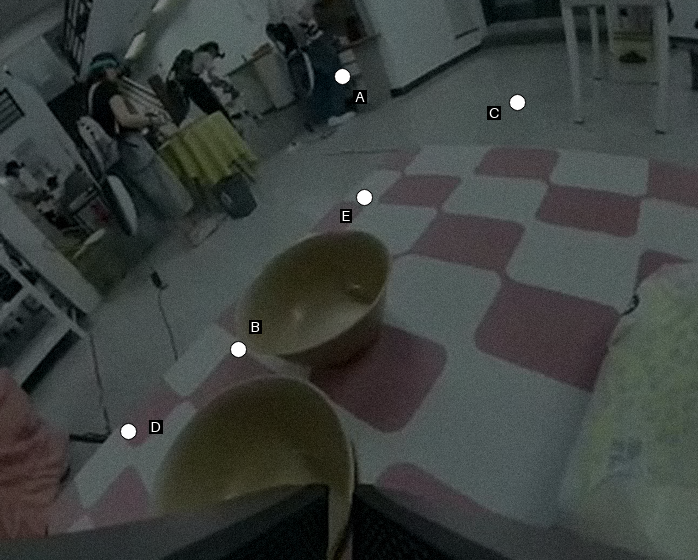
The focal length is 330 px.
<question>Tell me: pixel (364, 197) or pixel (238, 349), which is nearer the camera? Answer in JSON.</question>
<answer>{"value": "pixel (238, 349)"}</answer>
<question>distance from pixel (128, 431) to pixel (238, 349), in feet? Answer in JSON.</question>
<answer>{"value_ft": 0.4}</answer>
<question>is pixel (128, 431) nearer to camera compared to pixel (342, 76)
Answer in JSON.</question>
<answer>{"value": true}</answer>
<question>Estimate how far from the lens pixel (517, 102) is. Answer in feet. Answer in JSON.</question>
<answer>{"value_ft": 7.4}</answer>
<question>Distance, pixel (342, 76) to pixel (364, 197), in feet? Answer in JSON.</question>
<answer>{"value_ft": 11.1}</answer>
